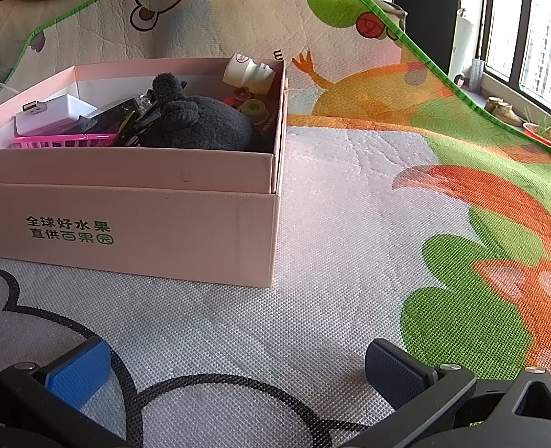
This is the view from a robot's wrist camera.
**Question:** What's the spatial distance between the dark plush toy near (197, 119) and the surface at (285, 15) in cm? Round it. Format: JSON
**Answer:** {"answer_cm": 43}

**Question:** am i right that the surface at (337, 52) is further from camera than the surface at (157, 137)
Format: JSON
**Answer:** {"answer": true}

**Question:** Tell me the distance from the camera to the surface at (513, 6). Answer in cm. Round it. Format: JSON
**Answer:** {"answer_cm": 245}

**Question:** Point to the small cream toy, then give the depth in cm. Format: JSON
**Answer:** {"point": [250, 74], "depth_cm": 29}

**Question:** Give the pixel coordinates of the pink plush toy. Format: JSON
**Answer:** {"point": null}

